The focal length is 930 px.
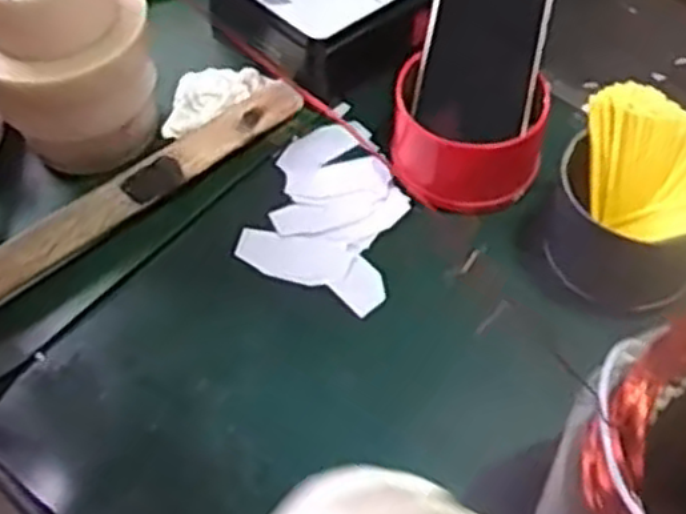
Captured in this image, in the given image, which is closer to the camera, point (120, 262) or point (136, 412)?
point (136, 412)

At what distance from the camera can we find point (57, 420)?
55.1 cm

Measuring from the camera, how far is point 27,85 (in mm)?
582

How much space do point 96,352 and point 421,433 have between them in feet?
0.660

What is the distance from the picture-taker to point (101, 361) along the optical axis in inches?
22.35

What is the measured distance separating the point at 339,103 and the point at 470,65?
0.116 meters

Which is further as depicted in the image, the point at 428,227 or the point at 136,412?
the point at 428,227

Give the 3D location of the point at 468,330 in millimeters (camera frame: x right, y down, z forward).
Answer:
(81, 46, 586)

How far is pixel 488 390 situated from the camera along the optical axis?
0.578 m

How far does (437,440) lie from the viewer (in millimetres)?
569

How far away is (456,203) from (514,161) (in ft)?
0.159

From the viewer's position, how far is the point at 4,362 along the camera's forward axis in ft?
1.881

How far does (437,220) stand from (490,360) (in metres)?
0.101

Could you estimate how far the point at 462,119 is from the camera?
61.7 cm

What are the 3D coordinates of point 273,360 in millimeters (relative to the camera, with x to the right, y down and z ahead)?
(-40, 61, 567)

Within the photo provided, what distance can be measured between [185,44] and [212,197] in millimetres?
217

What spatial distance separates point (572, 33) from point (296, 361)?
36.2 cm

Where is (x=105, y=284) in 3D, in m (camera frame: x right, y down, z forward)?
(-0.149, 0.016, 0.607)

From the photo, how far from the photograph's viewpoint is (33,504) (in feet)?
1.739

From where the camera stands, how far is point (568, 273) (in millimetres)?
602

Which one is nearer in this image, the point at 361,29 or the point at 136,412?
the point at 136,412
